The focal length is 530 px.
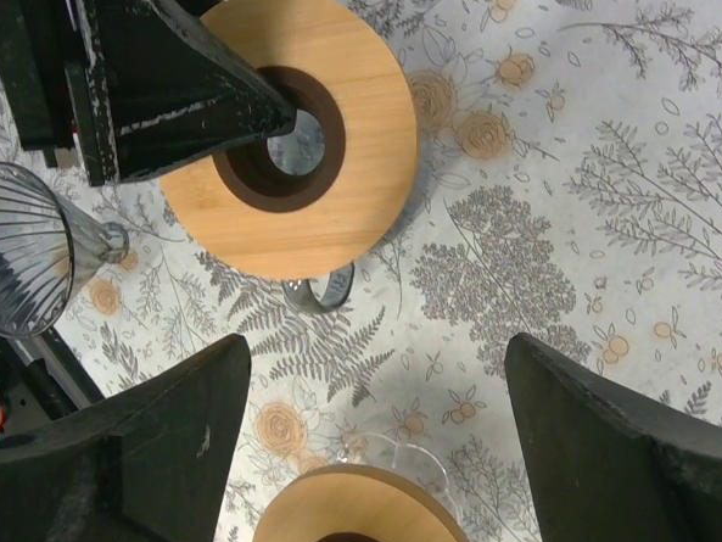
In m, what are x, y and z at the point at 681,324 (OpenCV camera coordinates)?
(0.173, 0.029, 0.276)

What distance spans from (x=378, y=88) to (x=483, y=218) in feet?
0.410

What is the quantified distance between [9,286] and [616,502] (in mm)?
388

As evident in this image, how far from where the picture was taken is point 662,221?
0.274 meters

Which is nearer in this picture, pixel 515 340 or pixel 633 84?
pixel 515 340

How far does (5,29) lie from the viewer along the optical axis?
14.9 centimetres

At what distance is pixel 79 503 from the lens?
6.7 centimetres

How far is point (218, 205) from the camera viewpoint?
240mm

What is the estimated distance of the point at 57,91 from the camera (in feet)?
0.569

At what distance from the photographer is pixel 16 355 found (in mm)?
459

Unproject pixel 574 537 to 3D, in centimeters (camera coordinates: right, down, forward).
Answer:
(4.0, 5.0, 9.6)

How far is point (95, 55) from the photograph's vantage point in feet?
0.523

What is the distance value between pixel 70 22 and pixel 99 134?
0.033 m

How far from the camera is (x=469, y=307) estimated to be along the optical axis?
0.316 m

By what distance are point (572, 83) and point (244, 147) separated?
180 mm

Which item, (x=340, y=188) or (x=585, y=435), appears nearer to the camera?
(x=585, y=435)

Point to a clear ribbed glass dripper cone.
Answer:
(11, 249)

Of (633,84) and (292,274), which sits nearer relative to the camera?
(292,274)
